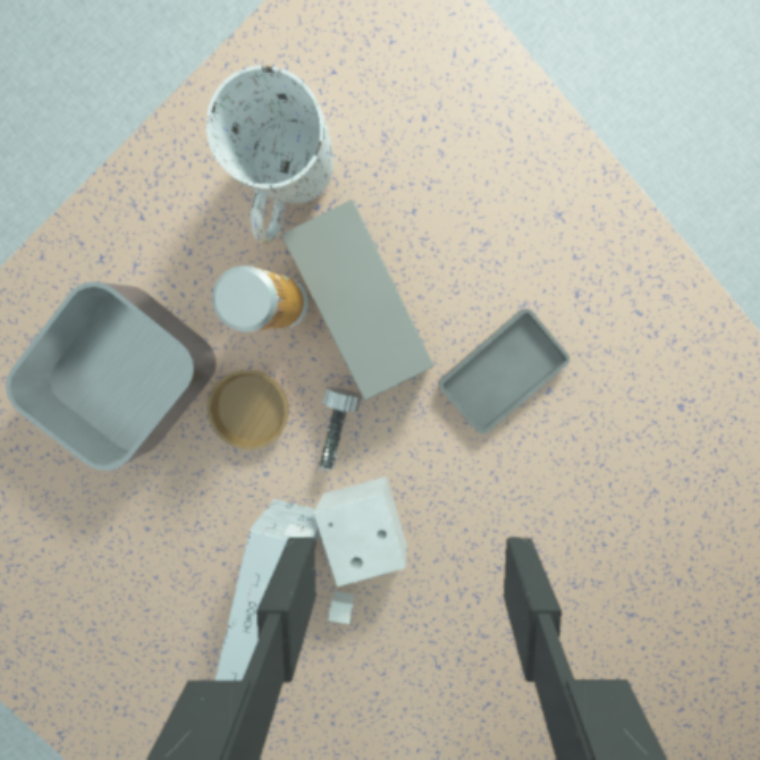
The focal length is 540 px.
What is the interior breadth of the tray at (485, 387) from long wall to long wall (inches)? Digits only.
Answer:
2.6
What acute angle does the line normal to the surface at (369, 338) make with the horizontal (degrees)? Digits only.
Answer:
90
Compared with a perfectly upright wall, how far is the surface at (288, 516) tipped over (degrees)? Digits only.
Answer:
0
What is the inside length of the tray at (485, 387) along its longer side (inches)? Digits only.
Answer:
4.6
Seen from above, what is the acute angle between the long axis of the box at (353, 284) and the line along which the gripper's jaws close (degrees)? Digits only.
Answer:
63
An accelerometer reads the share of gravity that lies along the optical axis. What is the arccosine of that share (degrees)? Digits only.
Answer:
8
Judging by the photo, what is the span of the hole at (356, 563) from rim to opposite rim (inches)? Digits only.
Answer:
0.5
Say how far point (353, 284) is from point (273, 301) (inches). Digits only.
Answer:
3.7
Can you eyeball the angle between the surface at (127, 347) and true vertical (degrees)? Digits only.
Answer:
90
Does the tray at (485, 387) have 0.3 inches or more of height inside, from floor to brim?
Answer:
yes
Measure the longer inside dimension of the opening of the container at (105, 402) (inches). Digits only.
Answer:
5.7
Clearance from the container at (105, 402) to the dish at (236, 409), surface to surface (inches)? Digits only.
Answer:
0.4
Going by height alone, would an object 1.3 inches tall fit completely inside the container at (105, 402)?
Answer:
yes
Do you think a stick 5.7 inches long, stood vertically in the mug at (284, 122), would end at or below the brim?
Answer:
no
